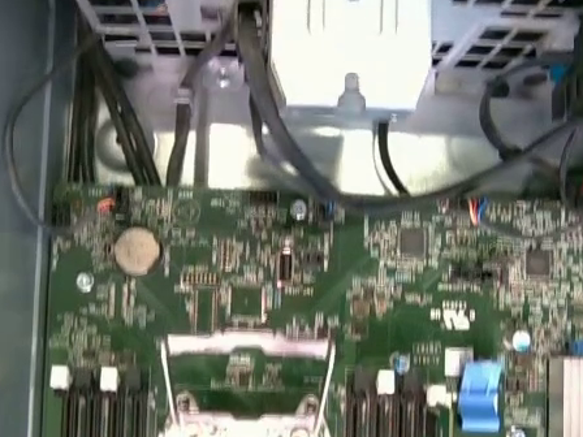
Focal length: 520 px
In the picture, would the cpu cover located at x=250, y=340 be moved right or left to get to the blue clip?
right
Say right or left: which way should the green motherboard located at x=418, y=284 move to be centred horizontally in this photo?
left
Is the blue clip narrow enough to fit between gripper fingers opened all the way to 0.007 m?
no
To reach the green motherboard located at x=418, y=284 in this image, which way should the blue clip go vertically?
up
